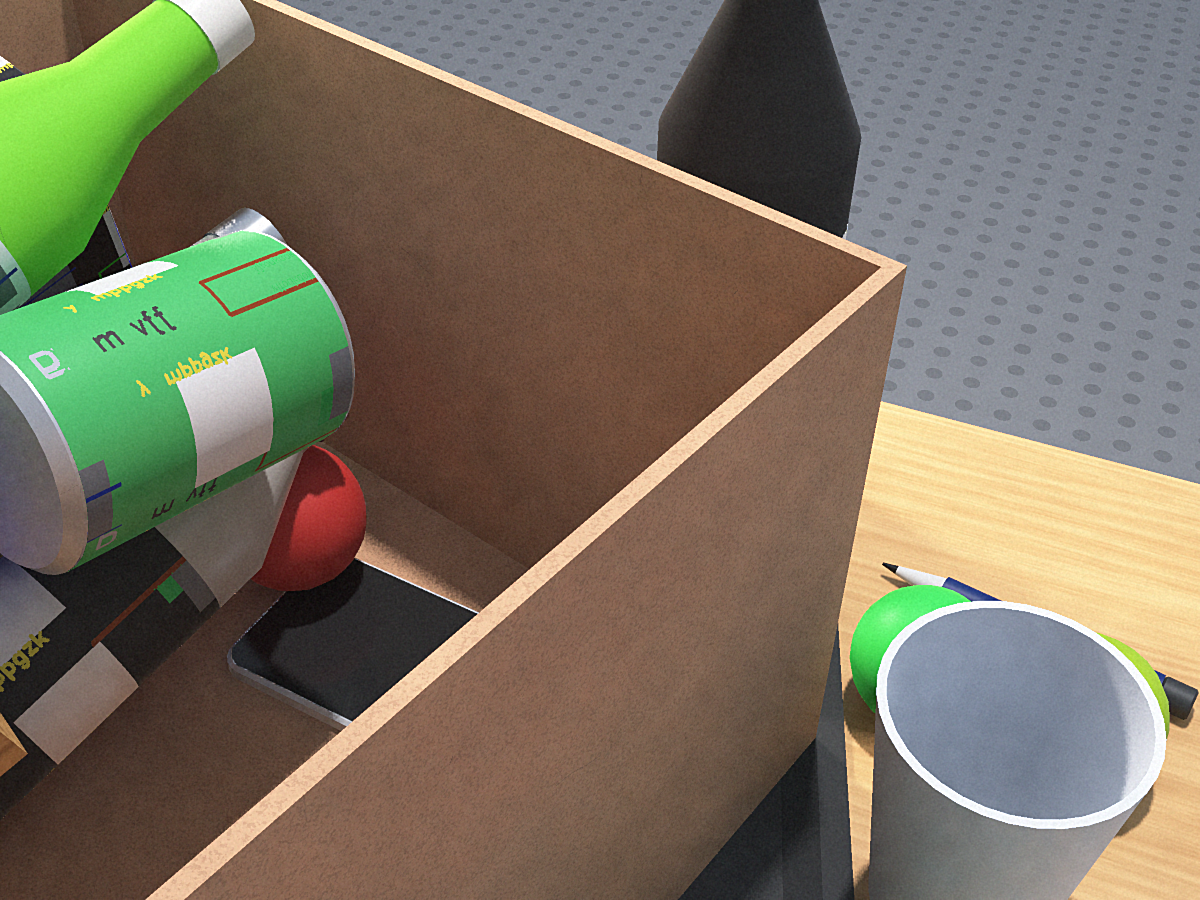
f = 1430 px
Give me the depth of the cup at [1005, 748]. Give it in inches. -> 19.5
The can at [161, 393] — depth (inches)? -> 15.8
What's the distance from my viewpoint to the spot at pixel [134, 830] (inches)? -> 20.2
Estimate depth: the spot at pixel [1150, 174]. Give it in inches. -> 86.1
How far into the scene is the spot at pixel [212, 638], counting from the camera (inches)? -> 22.9
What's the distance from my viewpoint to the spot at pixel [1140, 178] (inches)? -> 85.8
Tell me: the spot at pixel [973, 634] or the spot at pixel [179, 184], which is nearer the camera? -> spot at pixel [973, 634]
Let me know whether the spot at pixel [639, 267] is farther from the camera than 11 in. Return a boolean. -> true
